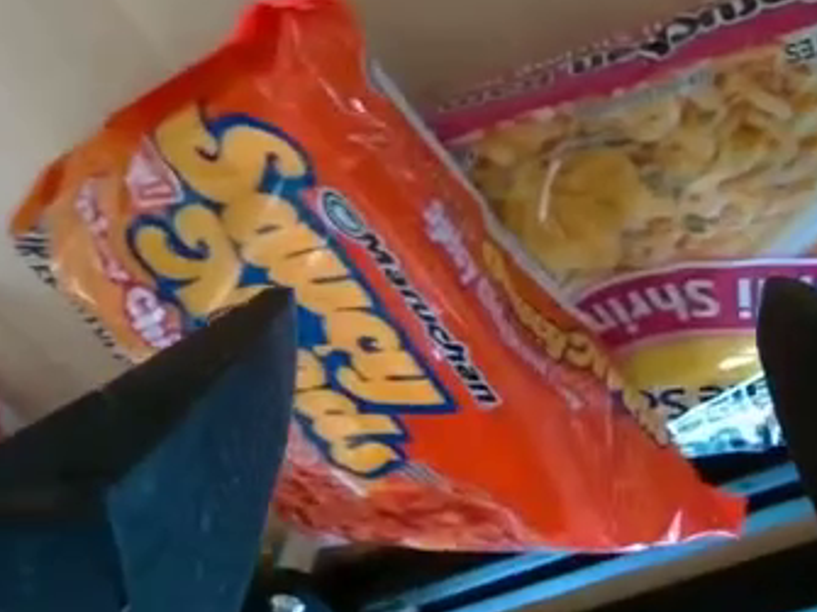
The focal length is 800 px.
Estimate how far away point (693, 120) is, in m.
0.145
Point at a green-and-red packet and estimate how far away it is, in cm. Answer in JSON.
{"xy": [762, 179], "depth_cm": 14.5}
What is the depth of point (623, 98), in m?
0.148
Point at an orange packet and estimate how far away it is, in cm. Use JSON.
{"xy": [323, 347], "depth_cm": 15.5}
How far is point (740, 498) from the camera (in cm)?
17.9
